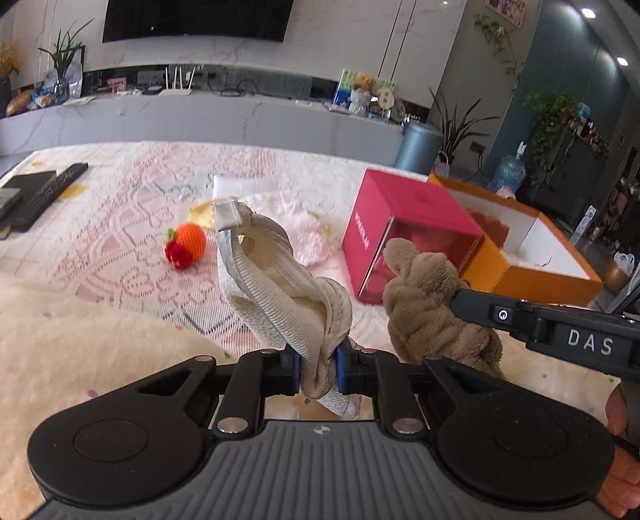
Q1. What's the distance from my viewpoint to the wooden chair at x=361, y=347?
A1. The camera can't see the wooden chair from here.

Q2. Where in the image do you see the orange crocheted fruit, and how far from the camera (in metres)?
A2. x=188, y=242, 0.31 m

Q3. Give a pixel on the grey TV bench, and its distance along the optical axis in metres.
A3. x=200, y=120, 1.50 m

